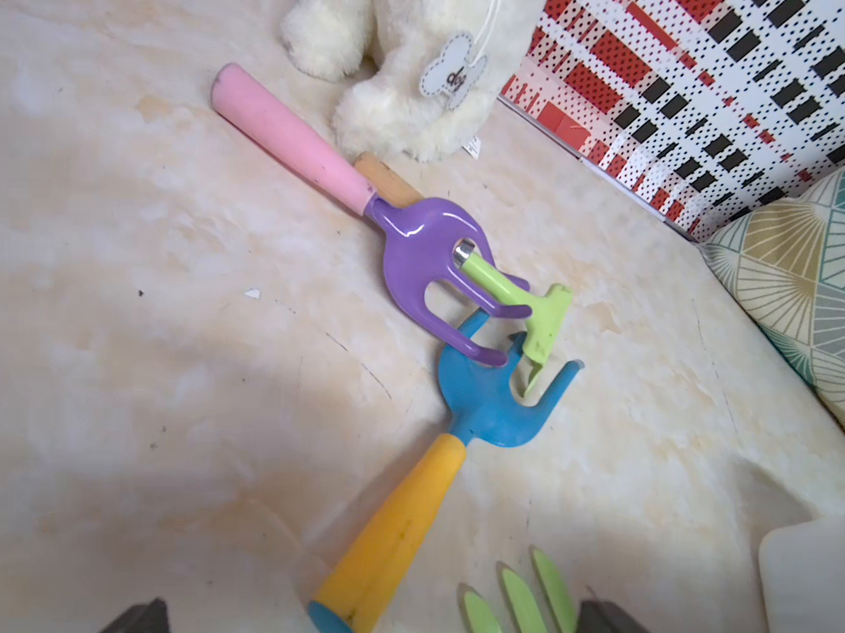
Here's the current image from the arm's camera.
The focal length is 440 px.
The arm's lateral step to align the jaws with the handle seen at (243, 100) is 0.069 m to the left.
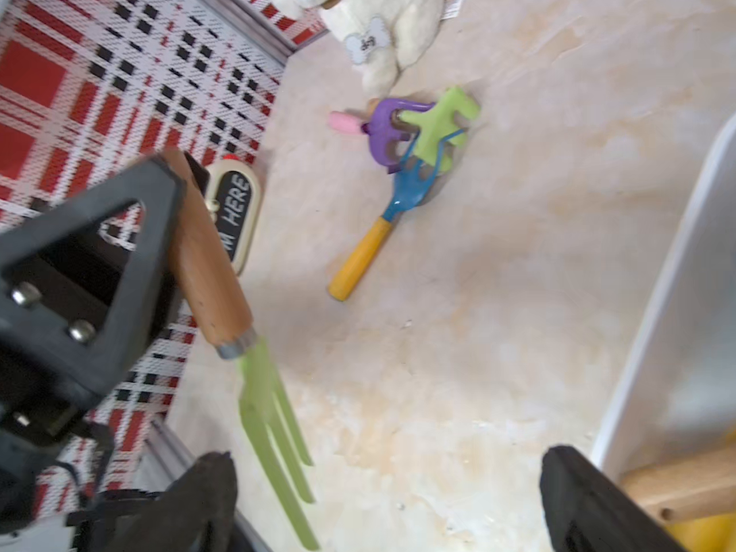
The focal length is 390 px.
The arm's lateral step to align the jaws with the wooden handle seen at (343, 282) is 0.048 m to the left.
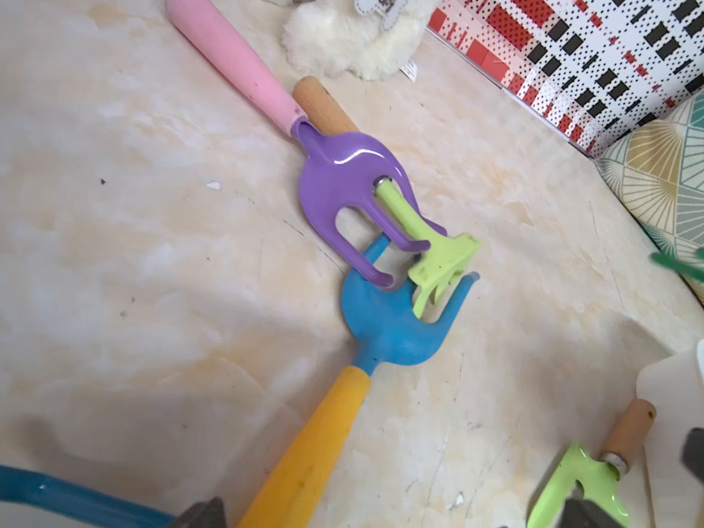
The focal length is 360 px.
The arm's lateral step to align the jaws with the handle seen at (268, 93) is 0.075 m to the left.
